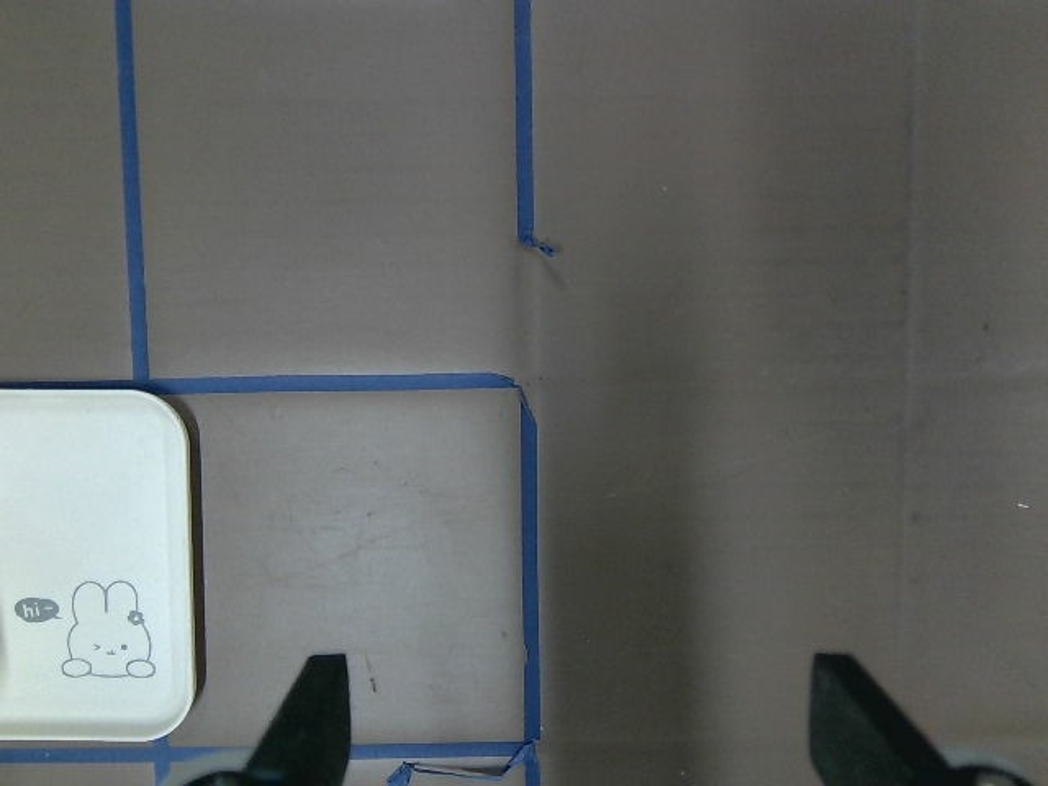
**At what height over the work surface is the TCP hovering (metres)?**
The tips are 0.321 m up.

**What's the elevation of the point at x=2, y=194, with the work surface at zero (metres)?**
It's 0.000 m up.

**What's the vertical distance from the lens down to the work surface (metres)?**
The camera is at 0.476 m.

